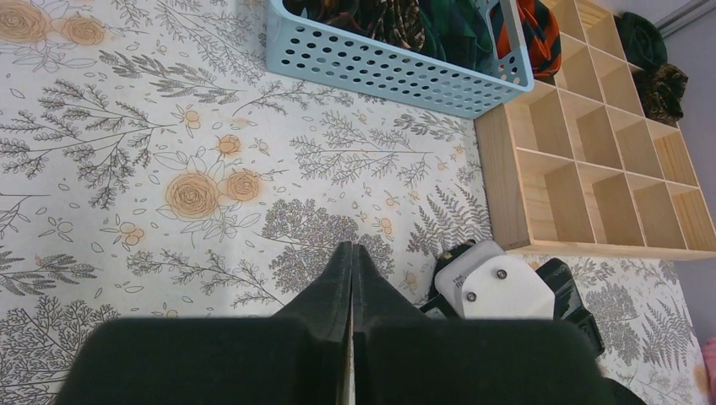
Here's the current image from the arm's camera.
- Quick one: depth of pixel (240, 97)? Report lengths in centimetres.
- 33.4 centimetres.
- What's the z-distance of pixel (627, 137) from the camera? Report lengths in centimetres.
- 59.2 centimetres.
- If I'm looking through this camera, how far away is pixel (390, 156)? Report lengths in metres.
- 0.392 metres.
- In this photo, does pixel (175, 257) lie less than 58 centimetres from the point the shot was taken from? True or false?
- True.
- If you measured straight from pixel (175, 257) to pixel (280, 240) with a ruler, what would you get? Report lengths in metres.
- 0.082 metres.
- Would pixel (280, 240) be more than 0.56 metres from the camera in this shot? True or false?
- False.
